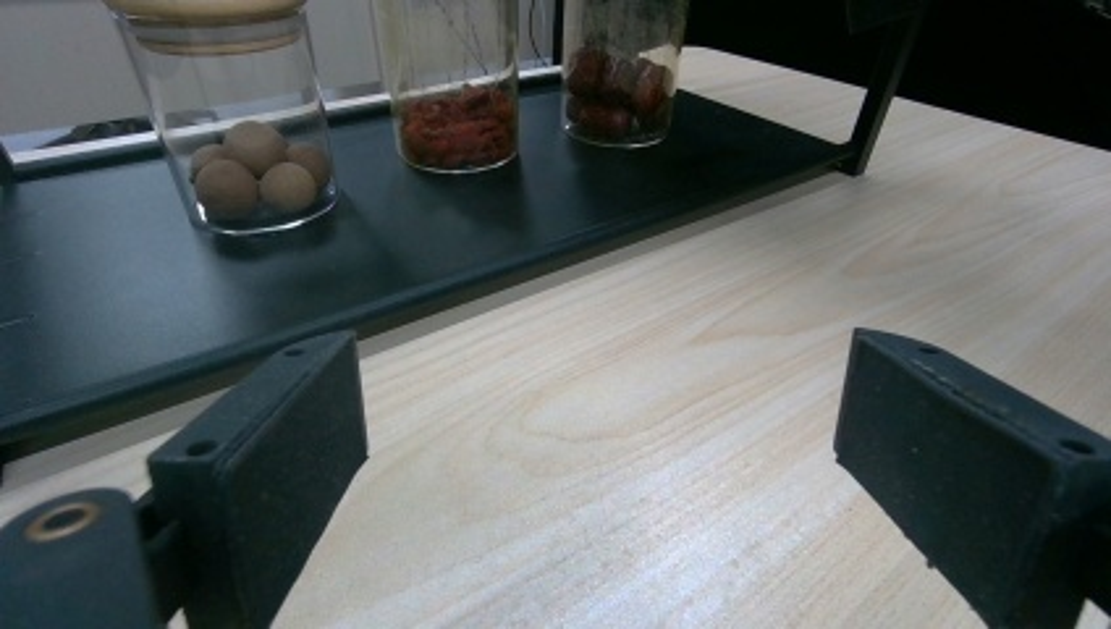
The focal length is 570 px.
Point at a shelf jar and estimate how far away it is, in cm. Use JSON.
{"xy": [446, 38], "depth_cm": 24.9}
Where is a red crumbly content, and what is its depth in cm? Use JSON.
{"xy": [457, 124], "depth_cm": 27.4}
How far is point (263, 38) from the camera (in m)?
0.198
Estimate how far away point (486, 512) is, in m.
0.144
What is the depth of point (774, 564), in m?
0.135
